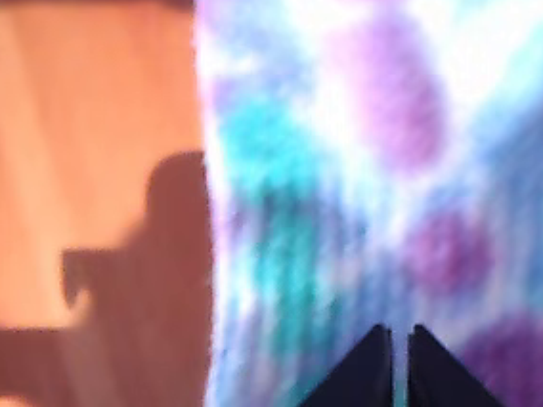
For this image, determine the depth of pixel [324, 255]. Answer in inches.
Roughly 5.3 inches.
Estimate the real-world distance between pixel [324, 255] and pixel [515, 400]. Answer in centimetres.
Roughly 3.6 centimetres.
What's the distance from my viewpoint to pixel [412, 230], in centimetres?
Roughly 13.1 centimetres.
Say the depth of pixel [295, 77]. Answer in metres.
Roughly 0.134 metres.
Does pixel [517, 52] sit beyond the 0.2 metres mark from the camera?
No.
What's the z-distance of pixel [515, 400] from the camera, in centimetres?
Roughly 12.7 centimetres.
